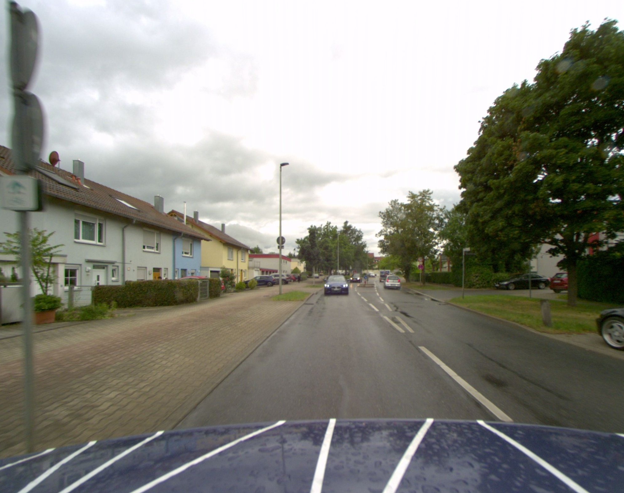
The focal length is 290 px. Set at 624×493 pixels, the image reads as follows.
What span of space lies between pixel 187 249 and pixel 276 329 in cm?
2048

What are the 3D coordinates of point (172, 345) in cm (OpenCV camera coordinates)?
(-312, 227, 658)

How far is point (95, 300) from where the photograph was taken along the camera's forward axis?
13.3m

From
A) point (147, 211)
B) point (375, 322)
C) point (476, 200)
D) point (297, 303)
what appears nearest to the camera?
point (375, 322)

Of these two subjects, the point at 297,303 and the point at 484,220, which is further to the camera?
the point at 297,303

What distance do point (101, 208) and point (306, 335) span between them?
1494cm

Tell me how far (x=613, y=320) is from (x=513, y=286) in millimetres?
22090

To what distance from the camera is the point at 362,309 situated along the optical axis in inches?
484

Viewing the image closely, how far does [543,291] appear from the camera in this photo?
19.4 metres

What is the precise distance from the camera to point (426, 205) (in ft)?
104

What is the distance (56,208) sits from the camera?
1464 cm

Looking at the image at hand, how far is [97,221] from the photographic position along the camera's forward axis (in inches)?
667

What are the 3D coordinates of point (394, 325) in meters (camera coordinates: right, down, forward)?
(2.52, 2.40, 8.32)

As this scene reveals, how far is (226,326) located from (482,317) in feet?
28.5

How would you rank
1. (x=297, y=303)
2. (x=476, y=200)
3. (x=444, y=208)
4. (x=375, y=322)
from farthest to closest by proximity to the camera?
(x=444, y=208)
(x=297, y=303)
(x=476, y=200)
(x=375, y=322)

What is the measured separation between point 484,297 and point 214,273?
80.5ft

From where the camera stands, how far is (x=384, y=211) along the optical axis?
1645 inches

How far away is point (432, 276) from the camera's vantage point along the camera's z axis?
39.6 metres

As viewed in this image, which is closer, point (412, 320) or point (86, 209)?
point (412, 320)

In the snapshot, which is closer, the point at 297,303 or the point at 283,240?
the point at 297,303

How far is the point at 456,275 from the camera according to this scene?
29984 millimetres

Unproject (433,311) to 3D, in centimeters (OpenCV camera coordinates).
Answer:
(505, 269, 1128)

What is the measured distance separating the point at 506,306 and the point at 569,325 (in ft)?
15.8
